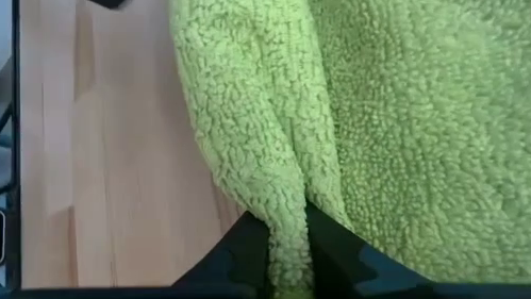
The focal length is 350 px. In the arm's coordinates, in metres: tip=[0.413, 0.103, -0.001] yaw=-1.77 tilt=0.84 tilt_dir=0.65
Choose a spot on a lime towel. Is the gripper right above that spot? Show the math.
Lime towel: pixel (291, 243)
Where the gripper would land: (293, 215)
Gap right in the image ≈ 0.016 m
Gap up in the image ≈ -0.006 m
Image right, in the arm's axes = (cos(yaw), sin(yaw)) = (cos(-1.77), sin(-1.77)) = (-0.198, -0.980)
Image up, in the arm's axes = (-sin(yaw), cos(yaw)) = (0.980, -0.198)
Move = gap right * image right + gap up * image up = 0.016 * (-0.198, -0.980) + (-0.006) * (0.980, -0.198) = (-0.009, -0.014) m
Goal = tip + move = (0.413, 0.103) + (-0.009, -0.014) = (0.404, 0.089) m
Length of the move = sqrt((-0.009)^2 + (-0.014)^2) = 0.017 m
Lined up (within 0.02 m)? 0.017 < 0.02, so yes
